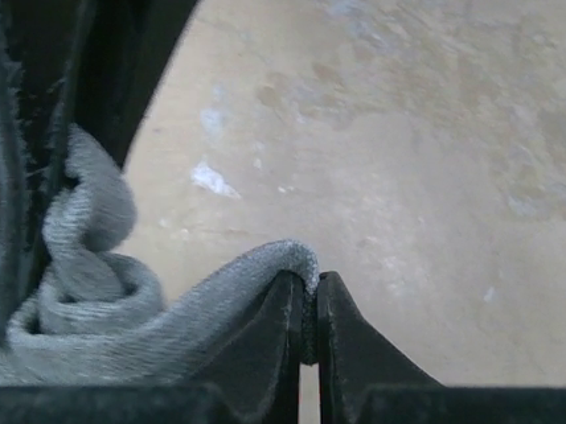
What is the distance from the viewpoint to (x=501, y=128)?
0.336 m

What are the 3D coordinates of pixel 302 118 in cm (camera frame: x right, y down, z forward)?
(1.1, -5.4, 33.1)

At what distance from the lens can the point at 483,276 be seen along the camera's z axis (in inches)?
11.77

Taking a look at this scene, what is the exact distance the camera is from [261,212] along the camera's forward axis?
307 mm

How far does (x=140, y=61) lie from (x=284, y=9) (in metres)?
0.287

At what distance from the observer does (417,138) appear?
0.330m

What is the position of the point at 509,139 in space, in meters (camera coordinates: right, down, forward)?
(0.134, -0.043, 0.333)

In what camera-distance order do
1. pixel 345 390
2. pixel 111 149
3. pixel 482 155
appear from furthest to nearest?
pixel 482 155 > pixel 111 149 > pixel 345 390

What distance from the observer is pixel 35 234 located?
0.092m

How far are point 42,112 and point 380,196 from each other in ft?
0.813

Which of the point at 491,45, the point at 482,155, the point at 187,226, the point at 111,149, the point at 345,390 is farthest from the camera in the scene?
the point at 491,45

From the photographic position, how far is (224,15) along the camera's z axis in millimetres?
357

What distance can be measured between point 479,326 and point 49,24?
0.864 feet

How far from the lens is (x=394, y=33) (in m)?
0.359

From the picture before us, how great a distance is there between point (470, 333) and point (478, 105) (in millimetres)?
140

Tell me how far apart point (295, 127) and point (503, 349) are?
16.4 cm

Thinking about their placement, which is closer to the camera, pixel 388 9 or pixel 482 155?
pixel 482 155

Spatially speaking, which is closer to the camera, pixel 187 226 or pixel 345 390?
pixel 345 390

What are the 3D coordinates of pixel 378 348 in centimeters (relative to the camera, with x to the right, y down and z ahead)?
(1.6, 2.2, 9.2)

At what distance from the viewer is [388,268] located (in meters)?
0.298

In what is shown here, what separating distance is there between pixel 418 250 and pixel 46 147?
0.244 metres

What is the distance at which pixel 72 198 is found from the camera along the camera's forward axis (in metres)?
0.090

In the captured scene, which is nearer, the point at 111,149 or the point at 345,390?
the point at 345,390
